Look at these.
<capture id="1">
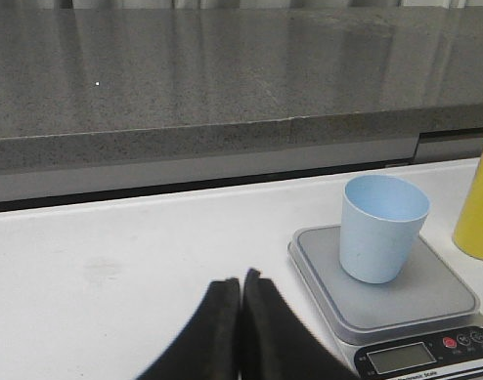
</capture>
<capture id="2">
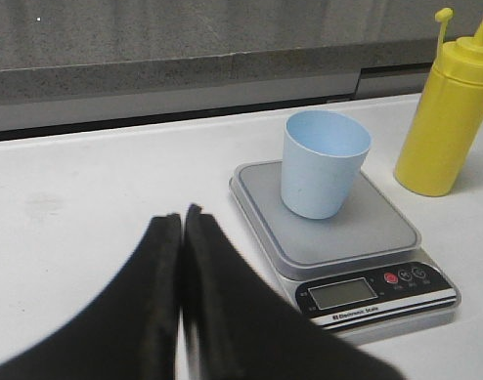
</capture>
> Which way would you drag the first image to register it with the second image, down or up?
Up
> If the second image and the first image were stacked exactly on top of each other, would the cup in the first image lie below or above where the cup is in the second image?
Below
